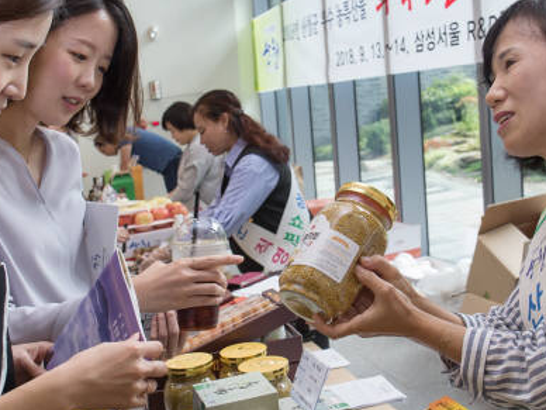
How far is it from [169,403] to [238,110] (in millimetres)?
2386

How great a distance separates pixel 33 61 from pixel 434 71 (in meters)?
4.16

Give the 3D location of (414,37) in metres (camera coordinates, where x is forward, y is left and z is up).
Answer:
(4.60, -0.92, 1.09)

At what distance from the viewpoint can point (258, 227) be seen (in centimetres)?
335

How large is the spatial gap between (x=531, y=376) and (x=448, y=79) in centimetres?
427

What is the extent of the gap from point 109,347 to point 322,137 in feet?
22.0

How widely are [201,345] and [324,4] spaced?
16.5 feet

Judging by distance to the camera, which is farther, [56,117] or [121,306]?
[56,117]

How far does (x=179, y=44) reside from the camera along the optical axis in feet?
28.3

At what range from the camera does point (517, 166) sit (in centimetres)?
161

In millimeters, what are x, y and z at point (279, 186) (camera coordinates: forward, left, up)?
(3319, -30, 85)

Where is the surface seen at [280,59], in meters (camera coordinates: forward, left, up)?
(7.57, -0.08, 1.54)

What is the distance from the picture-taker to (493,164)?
4.38 metres

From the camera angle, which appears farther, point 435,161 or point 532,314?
point 435,161

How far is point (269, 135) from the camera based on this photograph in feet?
11.2

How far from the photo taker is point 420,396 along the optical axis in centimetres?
338

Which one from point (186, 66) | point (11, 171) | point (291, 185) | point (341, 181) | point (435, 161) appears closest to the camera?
point (11, 171)

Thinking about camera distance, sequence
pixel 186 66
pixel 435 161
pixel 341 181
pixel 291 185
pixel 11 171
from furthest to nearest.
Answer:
1. pixel 186 66
2. pixel 341 181
3. pixel 435 161
4. pixel 291 185
5. pixel 11 171

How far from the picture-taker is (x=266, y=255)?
132 inches

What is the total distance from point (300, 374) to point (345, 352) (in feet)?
9.70

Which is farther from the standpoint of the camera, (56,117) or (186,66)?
(186,66)

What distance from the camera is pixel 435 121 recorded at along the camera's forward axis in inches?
208

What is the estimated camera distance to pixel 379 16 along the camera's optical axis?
16.7ft
